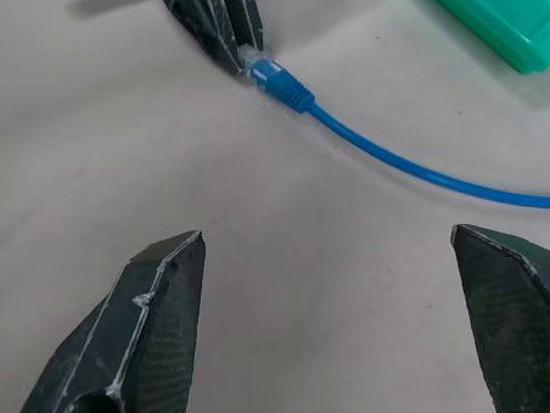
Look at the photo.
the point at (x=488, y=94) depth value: 23 cm
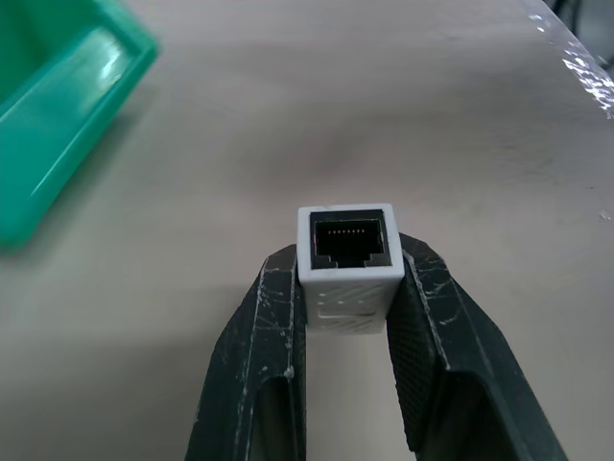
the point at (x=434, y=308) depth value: 7 cm
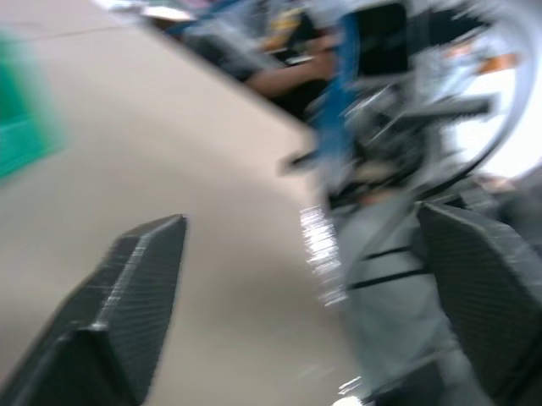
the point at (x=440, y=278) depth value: 9 cm
